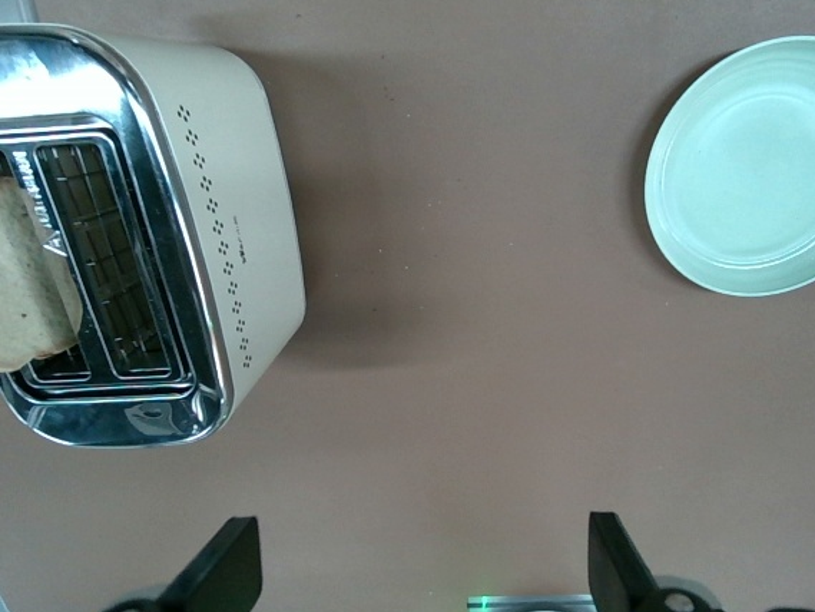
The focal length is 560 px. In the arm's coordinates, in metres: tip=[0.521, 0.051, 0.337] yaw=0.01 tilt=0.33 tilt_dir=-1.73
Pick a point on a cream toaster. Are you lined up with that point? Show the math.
Cream toaster: at (142, 238)
Spot straight below the gripper: (473, 228)
Gap right in the picture ≈ -0.179 m
Gap up in the picture ≈ 0.043 m
Picture right, in the arm's axes = (cos(yaw), sin(yaw)) = (cos(0.01), sin(0.01)) = (1.000, 0.010)
Picture up, in the arm's axes = (-sin(yaw), cos(yaw)) = (-0.010, 1.000)
Move = gap right · picture right + gap up · picture up = -0.179 · (1.000, 0.010) + 0.043 · (-0.010, 1.000) = (-0.179, 0.041) m
Target = tip + move = (0.521, 0.051) + (-0.179, 0.041) = (0.342, 0.092) m
Distance to move = √((-0.179)² + 0.041²) = 0.184 m
Lined up (within 0.02 m)? 0.184 ≥ 0.02, so no
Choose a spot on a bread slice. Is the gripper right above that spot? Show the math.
Bread slice: at (30, 288)
Spot straight below the gripper: (473, 228)
Gap right in the picture ≈ -0.250 m
Gap up in the picture ≈ 0.014 m (measured parallel to the ground, though from here the point appears below the landing spot)
Picture right, in the arm's axes = (cos(yaw), sin(yaw)) = (cos(0.01), sin(0.01)) = (1.000, 0.010)
Picture up, in the arm's axes = (-sin(yaw), cos(yaw)) = (-0.010, 1.000)
Move = gap right · picture right + gap up · picture up = -0.250 · (1.000, 0.010) + 0.014 · (-0.010, 1.000) = (-0.250, 0.011) m
Target = tip + move = (0.521, 0.051) + (-0.250, 0.011) = (0.271, 0.062) m
Distance to move = √((-0.250)² + 0.011²) = 0.250 m
Lined up (within 0.02 m)? 0.250 ≥ 0.02, so no
